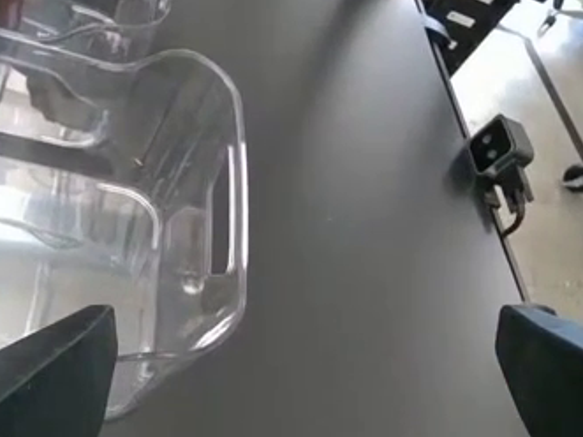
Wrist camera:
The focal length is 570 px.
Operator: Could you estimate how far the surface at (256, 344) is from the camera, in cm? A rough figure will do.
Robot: 33 centimeters
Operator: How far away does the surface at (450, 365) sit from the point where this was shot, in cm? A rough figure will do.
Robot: 38 centimeters
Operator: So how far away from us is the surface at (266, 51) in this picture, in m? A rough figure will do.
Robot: 0.50 meters
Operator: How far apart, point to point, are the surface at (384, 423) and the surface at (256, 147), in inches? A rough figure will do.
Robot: 8 inches
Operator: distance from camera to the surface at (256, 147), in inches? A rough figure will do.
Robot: 17 inches
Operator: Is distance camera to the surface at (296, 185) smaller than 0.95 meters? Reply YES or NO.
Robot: YES
